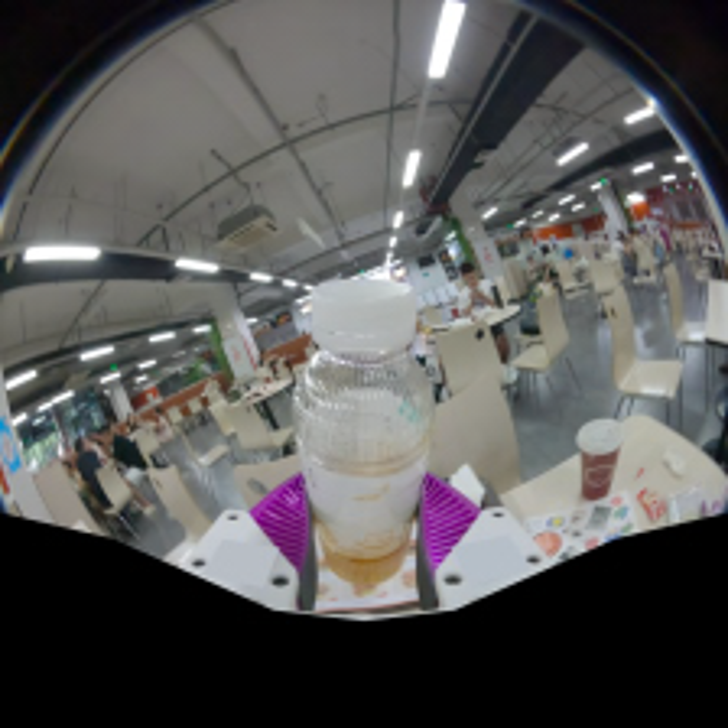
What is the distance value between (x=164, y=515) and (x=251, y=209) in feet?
14.520

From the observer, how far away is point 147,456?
3579 mm

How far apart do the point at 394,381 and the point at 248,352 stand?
755.6 centimetres

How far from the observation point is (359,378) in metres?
0.087

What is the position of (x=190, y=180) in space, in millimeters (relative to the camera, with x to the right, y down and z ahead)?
(-2453, -2569, 2754)

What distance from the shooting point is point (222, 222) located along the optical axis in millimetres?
3598

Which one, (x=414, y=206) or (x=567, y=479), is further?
(x=414, y=206)

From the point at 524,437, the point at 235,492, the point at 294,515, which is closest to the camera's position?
the point at 294,515

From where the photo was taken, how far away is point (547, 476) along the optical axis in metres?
0.440

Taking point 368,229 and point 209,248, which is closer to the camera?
point 209,248

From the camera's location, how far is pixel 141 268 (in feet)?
9.647

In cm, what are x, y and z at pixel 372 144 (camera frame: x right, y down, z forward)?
(12.1, -343.8, 348.2)

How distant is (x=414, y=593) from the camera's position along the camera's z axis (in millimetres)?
319

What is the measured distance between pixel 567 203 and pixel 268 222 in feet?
26.361

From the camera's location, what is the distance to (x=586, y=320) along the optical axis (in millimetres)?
3239

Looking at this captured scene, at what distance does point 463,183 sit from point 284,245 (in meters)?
4.541

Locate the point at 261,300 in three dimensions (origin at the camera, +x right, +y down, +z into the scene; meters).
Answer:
(-2.979, -1.809, 7.741)

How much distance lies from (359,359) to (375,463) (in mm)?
35

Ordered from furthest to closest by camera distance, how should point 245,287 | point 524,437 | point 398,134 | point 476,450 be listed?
1. point 245,287
2. point 398,134
3. point 524,437
4. point 476,450

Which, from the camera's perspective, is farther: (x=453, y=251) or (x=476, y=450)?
(x=453, y=251)

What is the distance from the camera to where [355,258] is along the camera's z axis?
25.255 ft

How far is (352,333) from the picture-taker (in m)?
0.081

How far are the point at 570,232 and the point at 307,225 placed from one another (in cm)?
714.8
